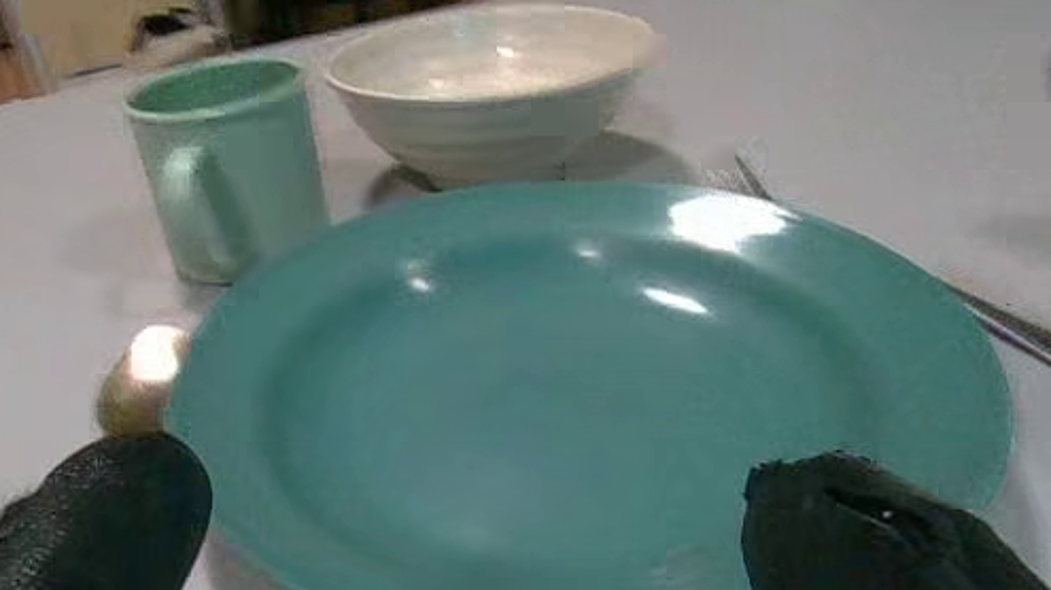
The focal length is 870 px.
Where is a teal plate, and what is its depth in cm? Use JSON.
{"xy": [476, 419], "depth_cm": 26.4}
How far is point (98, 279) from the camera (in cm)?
39.9
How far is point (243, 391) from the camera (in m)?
0.26
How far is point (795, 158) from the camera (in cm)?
41.6
